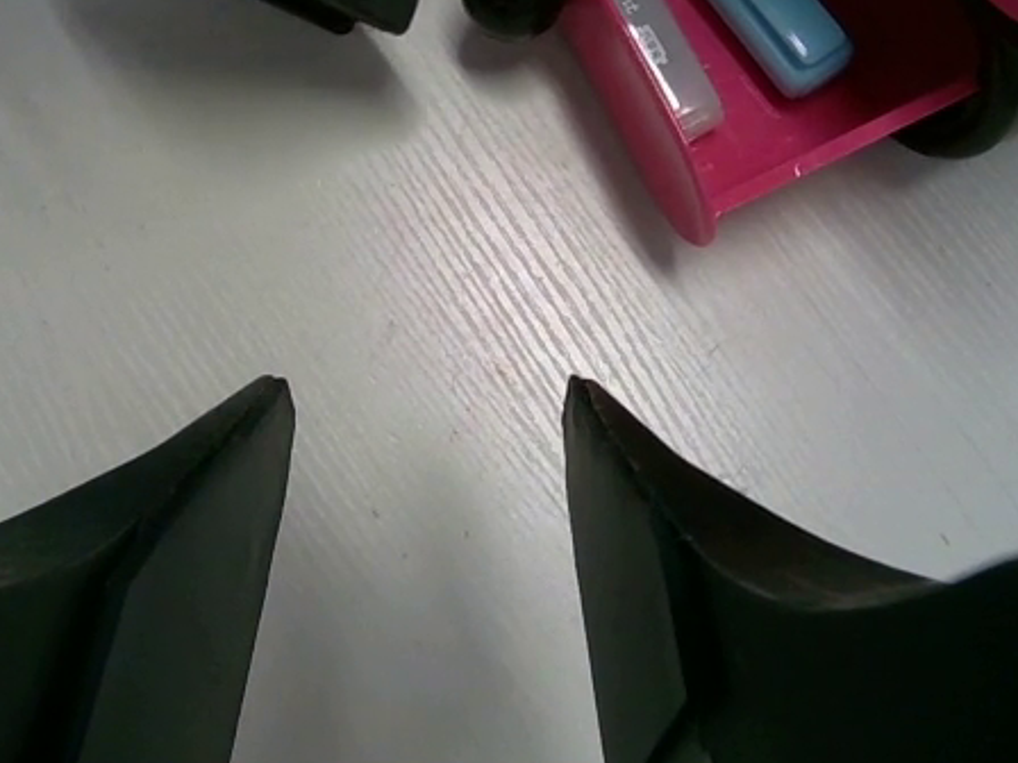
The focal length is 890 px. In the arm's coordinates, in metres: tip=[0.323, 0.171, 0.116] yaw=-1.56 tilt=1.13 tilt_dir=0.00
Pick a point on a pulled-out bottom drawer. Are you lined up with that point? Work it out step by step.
Pulled-out bottom drawer: at (828, 153)
Spot straight below the gripper: (435, 450)
Error right in the picture ≈ 0.101 m
Error up in the picture ≈ 0.073 m
Picture right, in the arm's axes = (cos(yaw), sin(yaw)) = (cos(-1.56), sin(-1.56)) = (0.011, -1.000)
Picture up, in the arm's axes = (-sin(yaw), cos(yaw)) = (1.000, 0.011)
Move = error right * picture right + error up * picture up = 0.101 * (0.011, -1.000) + 0.073 * (1.000, 0.011) = (0.074, -0.100) m
New position = tip + move = (0.323, 0.171) + (0.074, -0.100) = (0.397, 0.071) m
Distance to move = sqrt(0.074^2 + (-0.100)^2) = 0.124 m
Lined up (within 0.02 m)? 0.124 >= 0.02, so no
